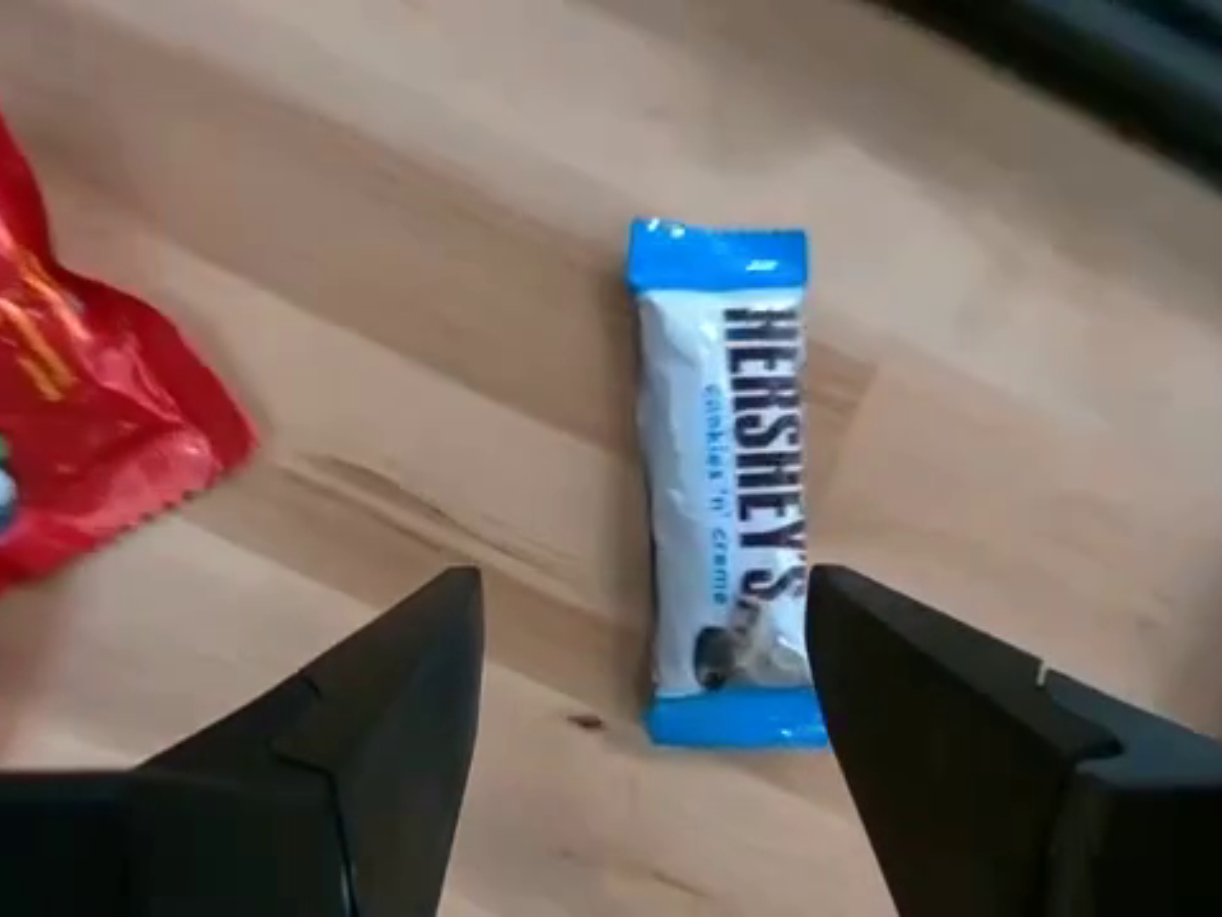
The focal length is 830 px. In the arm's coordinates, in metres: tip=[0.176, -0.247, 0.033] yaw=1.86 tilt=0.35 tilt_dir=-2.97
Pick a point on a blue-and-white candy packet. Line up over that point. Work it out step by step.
Blue-and-white candy packet: pixel (729, 480)
Going straight down, the gripper lands at: (624, 553)
Error right in the picture ≈ 0.018 m
Error up in the picture ≈ 0.015 m
Picture right, in the arm's axes = (cos(yaw), sin(yaw)) = (cos(1.86), sin(1.86)) = (-0.285, 0.958)
Picture up, in the arm's axes = (-sin(yaw), cos(yaw)) = (-0.958, -0.285)
Move = error right × picture right + error up × picture up = 0.018 × (-0.285, 0.958) + 0.015 × (-0.958, -0.285) = (-0.019, 0.013) m
New position = tip + move = (0.176, -0.247) + (-0.019, 0.013) = (0.157, -0.234) m
Distance to move = √((-0.019)² + 0.013²) = 0.023 m
Already lined up (within 0.02 m)? 0.023 ≥ 0.02, so no
